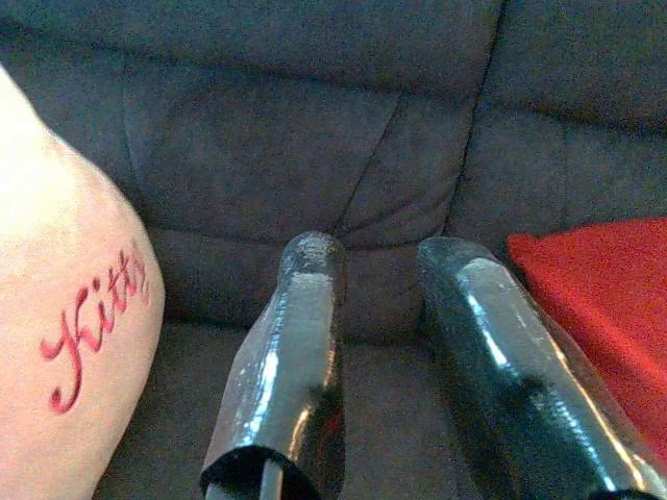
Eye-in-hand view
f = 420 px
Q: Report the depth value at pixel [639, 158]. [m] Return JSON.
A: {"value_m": 0.468}
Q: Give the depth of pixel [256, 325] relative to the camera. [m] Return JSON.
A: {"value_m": 0.068}
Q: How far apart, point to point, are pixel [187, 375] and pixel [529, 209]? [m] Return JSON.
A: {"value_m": 0.423}
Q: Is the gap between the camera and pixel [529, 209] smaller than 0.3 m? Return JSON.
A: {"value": false}
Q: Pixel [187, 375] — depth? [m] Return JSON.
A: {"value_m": 0.452}
